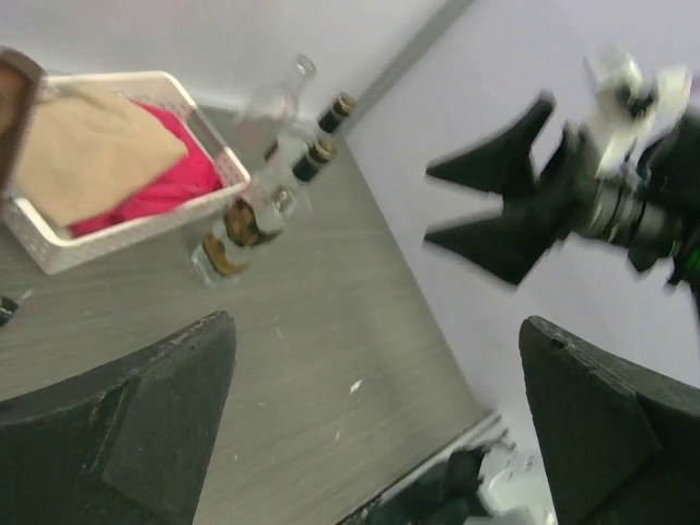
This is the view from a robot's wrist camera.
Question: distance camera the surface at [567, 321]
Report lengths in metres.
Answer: ~0.809 metres

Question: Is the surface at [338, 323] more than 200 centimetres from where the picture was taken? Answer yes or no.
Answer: no

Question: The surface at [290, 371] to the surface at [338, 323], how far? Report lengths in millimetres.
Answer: ~137 millimetres

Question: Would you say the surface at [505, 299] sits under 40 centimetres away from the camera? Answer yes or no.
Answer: no

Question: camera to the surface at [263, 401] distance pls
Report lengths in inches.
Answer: ~25.1 inches

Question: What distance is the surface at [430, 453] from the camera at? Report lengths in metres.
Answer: ~0.776 metres

